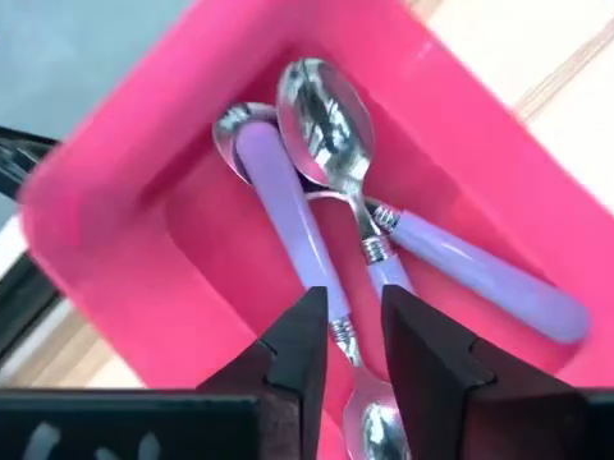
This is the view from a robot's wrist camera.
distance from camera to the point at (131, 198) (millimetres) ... 162
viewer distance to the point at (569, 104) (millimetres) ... 159
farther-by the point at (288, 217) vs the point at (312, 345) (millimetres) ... 91
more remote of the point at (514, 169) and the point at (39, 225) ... point at (514, 169)
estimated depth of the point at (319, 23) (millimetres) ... 169
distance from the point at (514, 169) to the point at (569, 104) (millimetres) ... 35
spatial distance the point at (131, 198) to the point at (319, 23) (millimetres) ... 102
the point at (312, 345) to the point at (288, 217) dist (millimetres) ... 94
